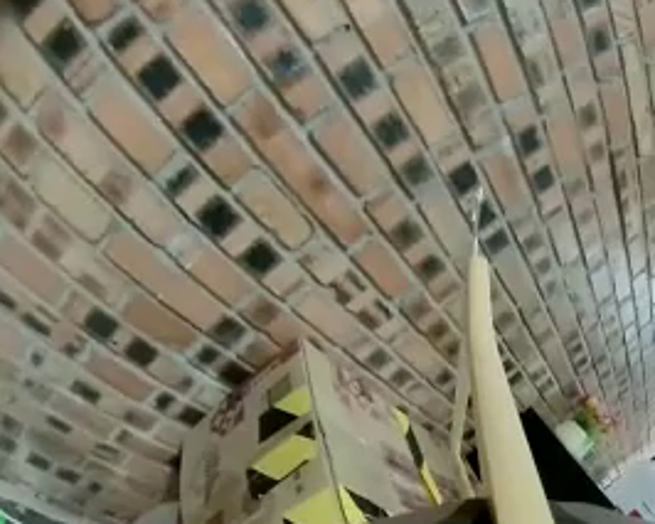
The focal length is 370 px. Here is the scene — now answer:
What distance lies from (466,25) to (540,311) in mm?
559

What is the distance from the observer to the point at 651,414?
109.9 centimetres

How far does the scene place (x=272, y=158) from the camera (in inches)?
19.79

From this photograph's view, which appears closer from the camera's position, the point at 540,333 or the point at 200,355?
the point at 200,355

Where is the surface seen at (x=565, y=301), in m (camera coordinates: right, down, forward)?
(0.500, 0.076, 0.685)

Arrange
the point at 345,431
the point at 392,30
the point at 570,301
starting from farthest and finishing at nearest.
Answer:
the point at 570,301, the point at 345,431, the point at 392,30

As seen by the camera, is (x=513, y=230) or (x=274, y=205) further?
(x=513, y=230)

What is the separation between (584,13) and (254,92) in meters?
0.475

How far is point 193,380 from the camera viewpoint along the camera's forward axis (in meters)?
0.634

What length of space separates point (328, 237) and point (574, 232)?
461 mm

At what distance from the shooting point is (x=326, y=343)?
0.641m

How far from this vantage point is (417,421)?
30.46 inches

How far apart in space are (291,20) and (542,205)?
47.1 cm

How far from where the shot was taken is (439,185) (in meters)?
0.542

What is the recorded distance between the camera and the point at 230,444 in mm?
555

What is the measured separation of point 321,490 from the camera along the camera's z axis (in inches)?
14.87

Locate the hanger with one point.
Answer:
(513, 508)

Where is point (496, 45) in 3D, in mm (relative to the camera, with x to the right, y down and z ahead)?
(201, -308, 452)
